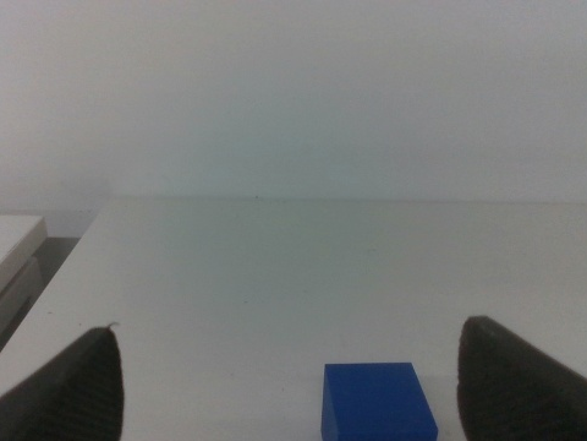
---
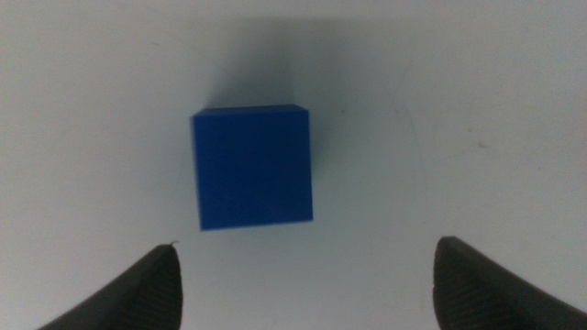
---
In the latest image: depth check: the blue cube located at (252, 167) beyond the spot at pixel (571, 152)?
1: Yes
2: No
2
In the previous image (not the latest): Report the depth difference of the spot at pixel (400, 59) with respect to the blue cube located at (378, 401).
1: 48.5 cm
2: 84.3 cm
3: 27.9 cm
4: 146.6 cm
3
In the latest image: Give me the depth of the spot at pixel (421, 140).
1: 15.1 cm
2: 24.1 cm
2
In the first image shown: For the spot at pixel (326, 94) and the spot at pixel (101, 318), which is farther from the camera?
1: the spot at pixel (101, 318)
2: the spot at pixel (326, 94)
2
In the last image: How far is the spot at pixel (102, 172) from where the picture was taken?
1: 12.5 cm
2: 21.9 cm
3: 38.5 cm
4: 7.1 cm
2
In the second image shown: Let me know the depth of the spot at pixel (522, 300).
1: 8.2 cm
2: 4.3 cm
1
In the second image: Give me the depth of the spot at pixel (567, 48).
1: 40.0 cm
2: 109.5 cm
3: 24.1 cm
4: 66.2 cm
3
